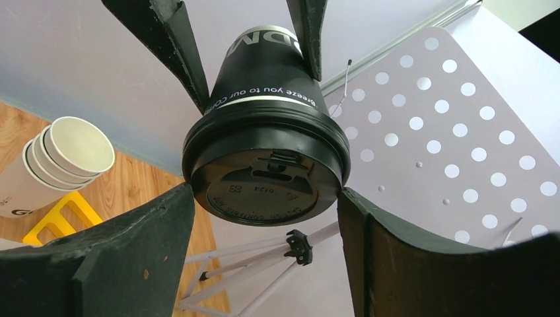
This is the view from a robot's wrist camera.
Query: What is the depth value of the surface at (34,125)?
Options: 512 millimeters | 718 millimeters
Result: 512 millimeters
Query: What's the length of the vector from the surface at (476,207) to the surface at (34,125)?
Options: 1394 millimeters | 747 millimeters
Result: 747 millimeters
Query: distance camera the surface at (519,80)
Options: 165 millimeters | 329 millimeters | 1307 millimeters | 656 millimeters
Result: 656 millimeters
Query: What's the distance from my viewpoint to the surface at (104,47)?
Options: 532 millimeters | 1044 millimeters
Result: 532 millimeters
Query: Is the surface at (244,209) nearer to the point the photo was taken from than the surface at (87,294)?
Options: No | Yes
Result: No
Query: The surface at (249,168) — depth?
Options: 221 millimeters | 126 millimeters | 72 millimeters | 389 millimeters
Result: 126 millimeters
